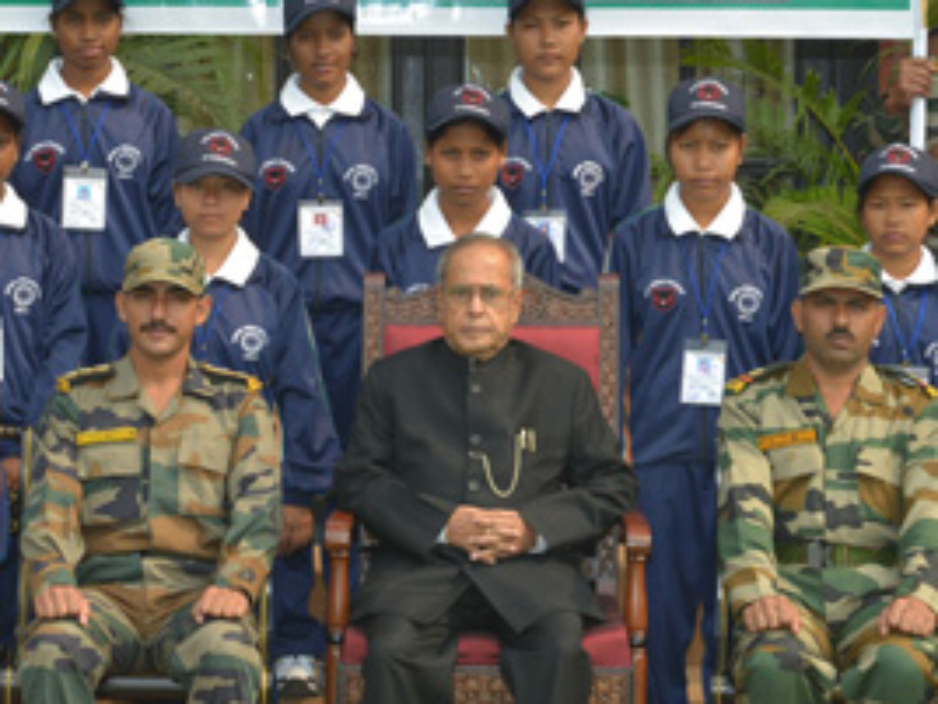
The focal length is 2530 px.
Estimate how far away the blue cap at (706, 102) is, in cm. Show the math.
Edge pixels: (666, 106), (744, 106)
Actual span ~ 21.2 cm
Span in the image = 744 - 666 = 78 px
Distance = focal length * actual span / span in the image = 2530 * 21.2 / 78 = 687.6 cm
